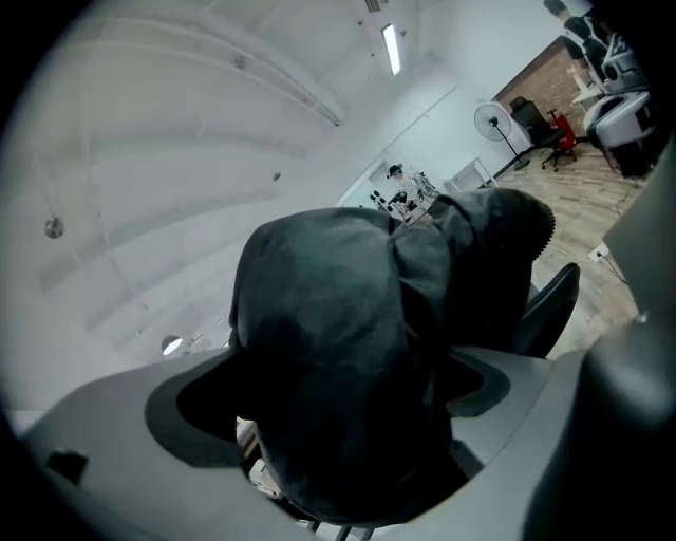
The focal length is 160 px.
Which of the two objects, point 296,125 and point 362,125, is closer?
point 296,125

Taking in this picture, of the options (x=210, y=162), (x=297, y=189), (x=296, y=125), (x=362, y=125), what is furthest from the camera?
(x=297, y=189)

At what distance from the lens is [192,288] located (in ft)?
12.18

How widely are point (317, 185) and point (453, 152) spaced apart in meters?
3.49

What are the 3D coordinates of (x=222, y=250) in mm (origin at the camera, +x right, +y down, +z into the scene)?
(-3298, -519, 3902)

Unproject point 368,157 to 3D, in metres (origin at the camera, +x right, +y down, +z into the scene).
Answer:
(0.688, -2.666, 3.330)

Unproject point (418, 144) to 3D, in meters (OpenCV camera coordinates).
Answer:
(1.725, -2.721, 2.724)

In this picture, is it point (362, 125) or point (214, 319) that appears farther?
point (214, 319)

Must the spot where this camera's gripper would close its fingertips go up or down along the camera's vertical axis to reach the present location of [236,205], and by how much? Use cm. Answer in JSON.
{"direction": "up", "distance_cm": 153.7}

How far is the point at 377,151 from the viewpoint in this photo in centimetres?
316.3

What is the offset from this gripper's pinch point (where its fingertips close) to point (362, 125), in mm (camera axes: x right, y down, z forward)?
(531, -3360, 2787)

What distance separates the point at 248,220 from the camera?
156.62 inches

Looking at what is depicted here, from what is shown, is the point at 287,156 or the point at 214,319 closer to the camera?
the point at 287,156

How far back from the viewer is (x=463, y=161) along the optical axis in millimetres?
2473

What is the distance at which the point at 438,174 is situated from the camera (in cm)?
285.2

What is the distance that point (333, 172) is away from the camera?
3.85 m

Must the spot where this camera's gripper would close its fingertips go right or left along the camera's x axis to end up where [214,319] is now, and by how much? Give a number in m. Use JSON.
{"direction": "left", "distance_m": 4.793}

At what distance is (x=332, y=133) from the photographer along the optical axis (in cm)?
321.0

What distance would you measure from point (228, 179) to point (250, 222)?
1788mm

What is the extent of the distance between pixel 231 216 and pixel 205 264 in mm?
1616

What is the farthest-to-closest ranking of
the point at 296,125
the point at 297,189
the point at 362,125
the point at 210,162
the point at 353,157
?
the point at 297,189 → the point at 353,157 → the point at 362,125 → the point at 296,125 → the point at 210,162

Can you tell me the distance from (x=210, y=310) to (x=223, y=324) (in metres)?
0.77

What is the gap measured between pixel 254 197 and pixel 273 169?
2.677 ft

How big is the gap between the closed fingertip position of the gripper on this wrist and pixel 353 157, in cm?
437.7

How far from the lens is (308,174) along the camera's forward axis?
13.278ft

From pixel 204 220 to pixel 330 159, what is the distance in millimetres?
3311

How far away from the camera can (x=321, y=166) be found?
381.5cm
